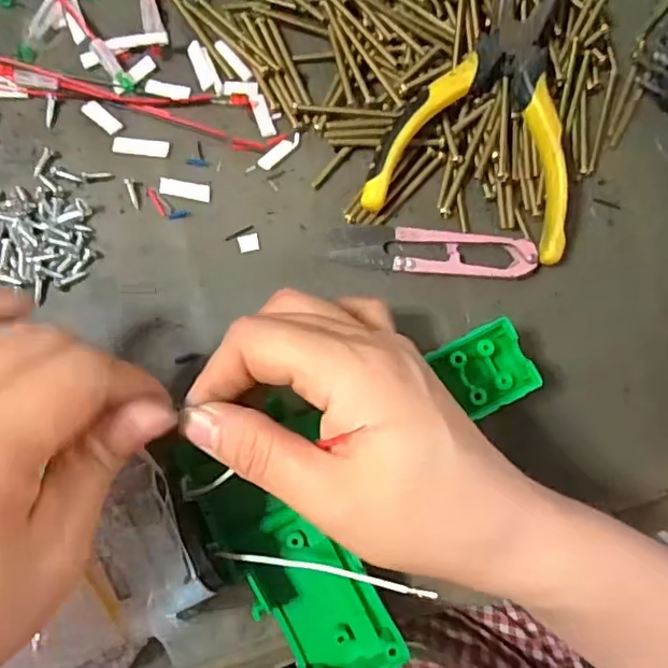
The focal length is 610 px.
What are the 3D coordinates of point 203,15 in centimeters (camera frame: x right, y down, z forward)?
(-6.4, -15.5, 30.5)

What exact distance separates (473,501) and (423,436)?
0.02m

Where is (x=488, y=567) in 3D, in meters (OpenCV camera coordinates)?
(0.045, 0.068, 0.174)

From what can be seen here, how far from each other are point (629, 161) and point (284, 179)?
17.8 centimetres

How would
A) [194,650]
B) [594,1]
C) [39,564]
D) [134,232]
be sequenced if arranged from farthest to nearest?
[594,1], [134,232], [194,650], [39,564]

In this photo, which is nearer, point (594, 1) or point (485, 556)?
point (485, 556)

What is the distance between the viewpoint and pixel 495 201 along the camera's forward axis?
1.000ft

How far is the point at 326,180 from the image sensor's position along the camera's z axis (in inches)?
11.72

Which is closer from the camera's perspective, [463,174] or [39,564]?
[39,564]

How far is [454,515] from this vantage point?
17.0cm

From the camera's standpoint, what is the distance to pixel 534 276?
0.984 feet

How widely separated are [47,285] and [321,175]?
0.14 m

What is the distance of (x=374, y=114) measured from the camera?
0.991 ft

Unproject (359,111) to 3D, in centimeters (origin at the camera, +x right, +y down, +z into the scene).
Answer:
(1.2, -10.7, 30.2)

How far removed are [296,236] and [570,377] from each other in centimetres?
14.9

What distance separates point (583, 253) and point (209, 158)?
0.19 metres

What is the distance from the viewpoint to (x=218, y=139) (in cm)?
29.6

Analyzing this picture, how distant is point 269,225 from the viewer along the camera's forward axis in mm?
291

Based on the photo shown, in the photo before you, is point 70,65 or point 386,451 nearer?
point 386,451

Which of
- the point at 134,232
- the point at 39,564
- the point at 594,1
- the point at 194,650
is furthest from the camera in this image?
the point at 594,1

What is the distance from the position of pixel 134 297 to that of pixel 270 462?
131 mm

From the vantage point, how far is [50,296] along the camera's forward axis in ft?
0.89

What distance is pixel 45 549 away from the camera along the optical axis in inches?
6.20
